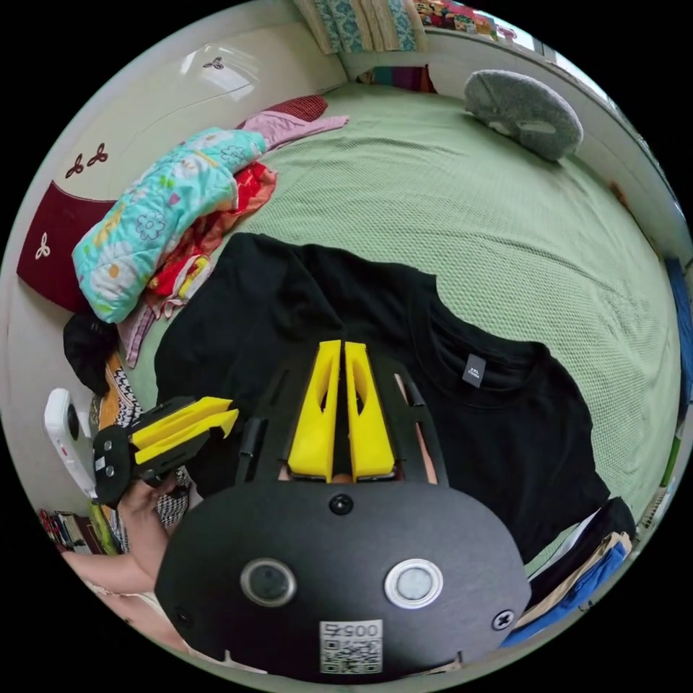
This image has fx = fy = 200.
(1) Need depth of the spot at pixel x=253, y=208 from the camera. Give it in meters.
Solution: Estimated at 0.36 m.
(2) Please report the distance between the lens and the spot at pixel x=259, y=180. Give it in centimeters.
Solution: Estimated at 39 cm.
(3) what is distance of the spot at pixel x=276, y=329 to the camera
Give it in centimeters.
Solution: 23 cm.
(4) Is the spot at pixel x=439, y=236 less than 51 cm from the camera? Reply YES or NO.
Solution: YES.
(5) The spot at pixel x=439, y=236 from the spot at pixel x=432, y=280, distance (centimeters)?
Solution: approx 11 cm
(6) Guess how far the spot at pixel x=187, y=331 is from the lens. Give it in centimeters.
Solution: Roughly 26 cm.
